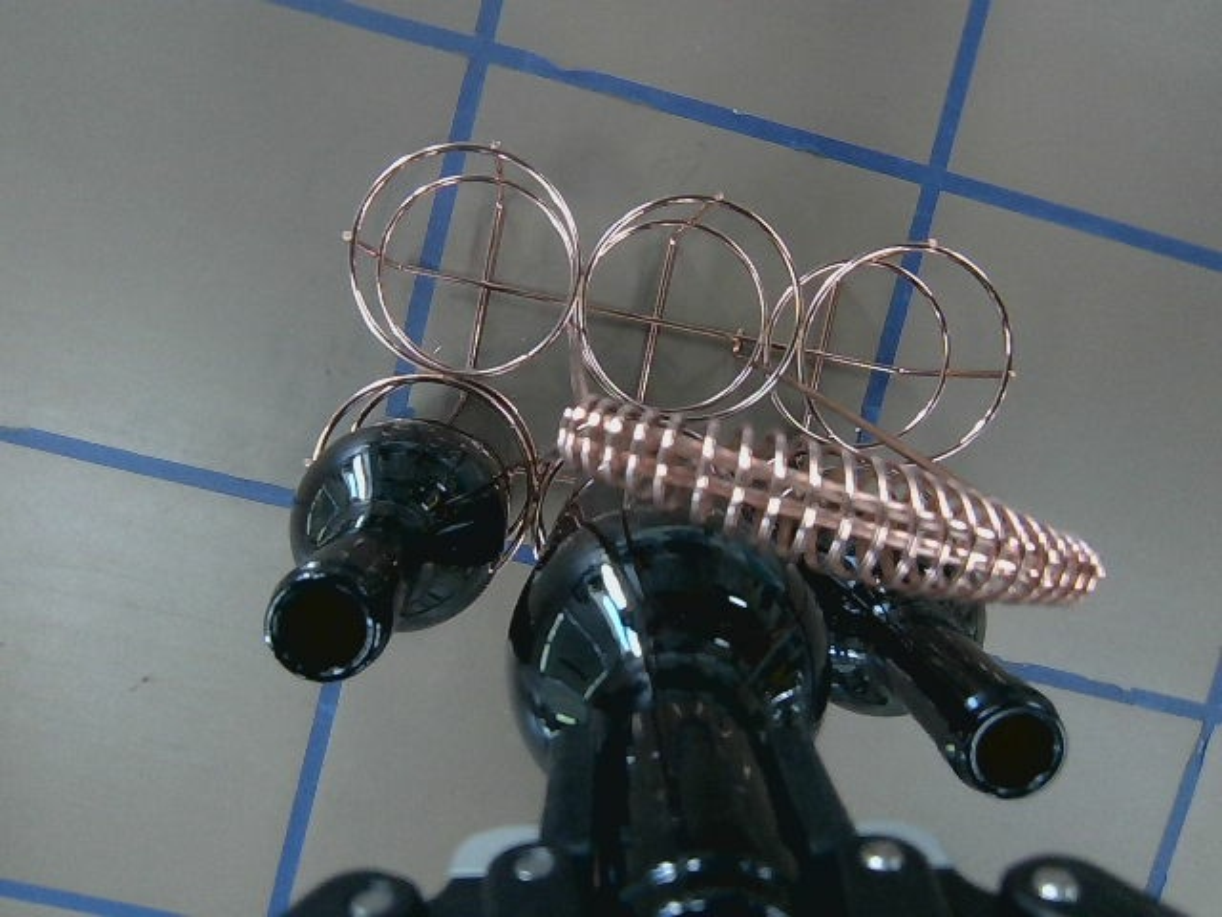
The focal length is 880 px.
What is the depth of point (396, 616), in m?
0.212
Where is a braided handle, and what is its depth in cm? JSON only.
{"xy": [841, 505], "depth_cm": 13.6}
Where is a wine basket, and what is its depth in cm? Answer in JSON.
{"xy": [653, 339], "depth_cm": 44.7}
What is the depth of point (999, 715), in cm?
21.1
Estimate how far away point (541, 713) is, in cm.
19.6
